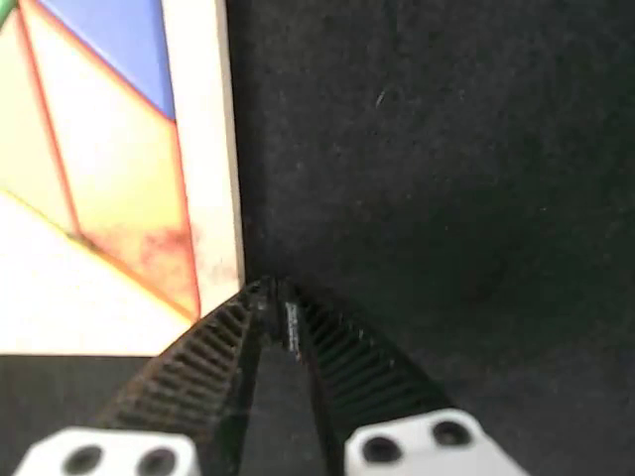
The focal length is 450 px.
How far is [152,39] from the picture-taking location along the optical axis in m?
0.103

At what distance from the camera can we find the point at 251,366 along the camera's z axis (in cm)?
10.7

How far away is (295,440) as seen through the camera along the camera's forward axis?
16.3 cm

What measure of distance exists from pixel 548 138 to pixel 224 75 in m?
0.082

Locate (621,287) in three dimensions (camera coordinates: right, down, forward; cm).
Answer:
(9.1, 1.6, 13.2)

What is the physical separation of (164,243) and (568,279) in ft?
0.381

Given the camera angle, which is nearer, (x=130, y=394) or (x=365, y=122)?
(x=130, y=394)

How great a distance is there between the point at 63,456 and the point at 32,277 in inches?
2.95

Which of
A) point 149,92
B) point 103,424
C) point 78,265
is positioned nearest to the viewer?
point 103,424

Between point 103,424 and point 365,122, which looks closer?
point 103,424

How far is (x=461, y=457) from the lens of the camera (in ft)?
0.241

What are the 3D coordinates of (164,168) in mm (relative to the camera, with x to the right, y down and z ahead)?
(-38, -16, 116)

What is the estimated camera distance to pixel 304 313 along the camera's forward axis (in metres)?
0.118

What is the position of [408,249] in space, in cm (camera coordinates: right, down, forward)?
(2.7, 0.5, 12.8)

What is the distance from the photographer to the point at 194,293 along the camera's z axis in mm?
133

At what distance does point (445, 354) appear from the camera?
14.4cm

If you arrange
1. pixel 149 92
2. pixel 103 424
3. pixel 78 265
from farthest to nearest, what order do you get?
pixel 78 265
pixel 149 92
pixel 103 424

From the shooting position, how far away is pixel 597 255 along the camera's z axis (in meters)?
0.128

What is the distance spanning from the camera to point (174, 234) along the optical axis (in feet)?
0.410

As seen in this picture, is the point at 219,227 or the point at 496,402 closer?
the point at 219,227

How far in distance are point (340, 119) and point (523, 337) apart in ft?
0.292

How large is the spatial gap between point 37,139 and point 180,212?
1.52 inches
